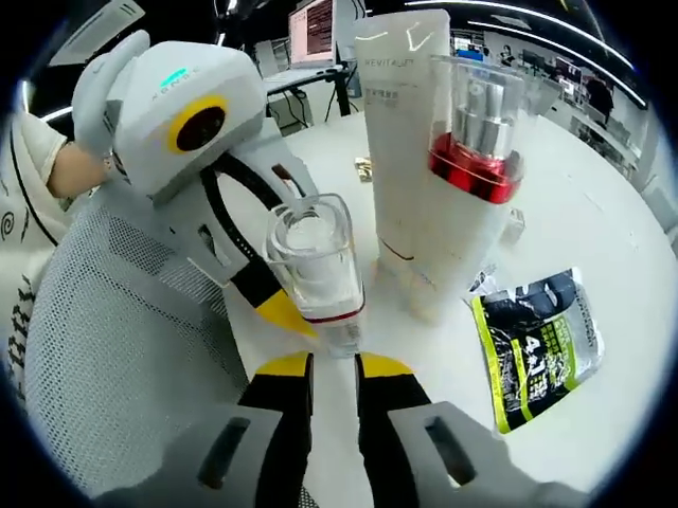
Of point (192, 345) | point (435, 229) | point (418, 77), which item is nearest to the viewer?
point (418, 77)

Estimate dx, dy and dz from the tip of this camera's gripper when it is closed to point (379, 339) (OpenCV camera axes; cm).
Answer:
(2.1, 0.8, 2.9)

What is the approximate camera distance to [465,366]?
0.420ft

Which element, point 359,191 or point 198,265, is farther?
point 359,191

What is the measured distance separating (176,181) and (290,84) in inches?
18.41

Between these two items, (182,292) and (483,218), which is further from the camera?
(182,292)

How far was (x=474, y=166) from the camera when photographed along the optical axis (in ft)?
0.211

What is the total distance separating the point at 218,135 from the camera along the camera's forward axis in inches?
3.03

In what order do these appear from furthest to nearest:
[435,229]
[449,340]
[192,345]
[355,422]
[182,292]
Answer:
[182,292], [192,345], [449,340], [355,422], [435,229]

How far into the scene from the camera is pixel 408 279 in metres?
0.170

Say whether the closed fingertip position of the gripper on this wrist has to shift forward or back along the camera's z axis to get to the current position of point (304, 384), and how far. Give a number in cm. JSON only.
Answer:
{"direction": "back", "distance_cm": 5.4}

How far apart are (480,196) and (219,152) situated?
0.399ft

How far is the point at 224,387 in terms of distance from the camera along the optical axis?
18.3cm

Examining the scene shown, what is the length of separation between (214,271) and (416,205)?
118 mm

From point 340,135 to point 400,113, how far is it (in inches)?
13.90

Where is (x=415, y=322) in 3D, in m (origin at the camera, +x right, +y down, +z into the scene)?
(0.062, 0.052, 0.159)

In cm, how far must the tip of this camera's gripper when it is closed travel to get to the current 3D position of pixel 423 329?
6.1

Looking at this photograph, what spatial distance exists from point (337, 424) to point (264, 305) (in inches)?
3.84

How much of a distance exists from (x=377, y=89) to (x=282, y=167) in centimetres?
7.1

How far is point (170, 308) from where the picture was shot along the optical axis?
0.198 metres

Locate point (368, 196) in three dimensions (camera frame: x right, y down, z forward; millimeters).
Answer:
(39, -70, 262)

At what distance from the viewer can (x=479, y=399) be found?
0.359ft

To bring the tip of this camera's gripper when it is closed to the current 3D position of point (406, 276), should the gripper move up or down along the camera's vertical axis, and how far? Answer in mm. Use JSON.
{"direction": "up", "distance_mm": 37}

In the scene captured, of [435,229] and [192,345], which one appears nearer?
[435,229]

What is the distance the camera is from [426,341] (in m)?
0.148

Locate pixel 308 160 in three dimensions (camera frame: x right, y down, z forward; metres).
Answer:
(-0.045, -0.157, 0.350)

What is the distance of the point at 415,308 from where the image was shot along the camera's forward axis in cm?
15.9
